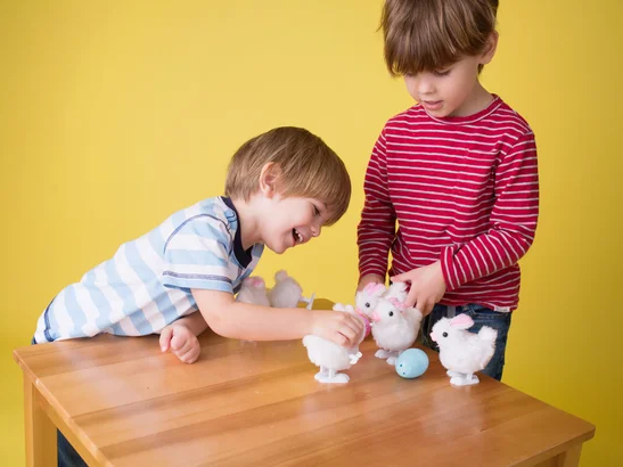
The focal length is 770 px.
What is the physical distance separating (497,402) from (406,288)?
279 millimetres

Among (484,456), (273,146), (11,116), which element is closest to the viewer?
(484,456)

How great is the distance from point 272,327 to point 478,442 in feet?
1.08

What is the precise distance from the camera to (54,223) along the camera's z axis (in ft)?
8.26

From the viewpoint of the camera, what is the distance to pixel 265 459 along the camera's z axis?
31.8 inches

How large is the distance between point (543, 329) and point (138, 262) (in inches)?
52.9

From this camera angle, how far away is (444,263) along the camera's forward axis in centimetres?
122

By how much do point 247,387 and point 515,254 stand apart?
0.51 meters

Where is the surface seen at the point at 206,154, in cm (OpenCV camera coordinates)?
(-34, -26, 250)

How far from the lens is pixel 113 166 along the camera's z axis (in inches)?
99.0

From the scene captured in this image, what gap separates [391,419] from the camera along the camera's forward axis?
924mm

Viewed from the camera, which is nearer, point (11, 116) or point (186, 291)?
point (186, 291)

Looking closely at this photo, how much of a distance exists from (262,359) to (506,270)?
0.50m

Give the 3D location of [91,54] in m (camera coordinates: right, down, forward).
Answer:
(-0.69, -0.56, 2.43)

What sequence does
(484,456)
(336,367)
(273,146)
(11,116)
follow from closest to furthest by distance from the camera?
(484,456) < (336,367) < (273,146) < (11,116)

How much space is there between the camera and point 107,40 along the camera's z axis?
243 cm

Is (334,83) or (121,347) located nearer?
(121,347)

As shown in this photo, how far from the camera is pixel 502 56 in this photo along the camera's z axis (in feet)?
6.71

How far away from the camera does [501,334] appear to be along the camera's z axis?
1.38 meters

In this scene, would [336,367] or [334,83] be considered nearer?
[336,367]

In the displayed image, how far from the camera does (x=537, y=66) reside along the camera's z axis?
199 cm

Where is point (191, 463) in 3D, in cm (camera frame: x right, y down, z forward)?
(-12, 23, 79)

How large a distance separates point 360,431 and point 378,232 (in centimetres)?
60
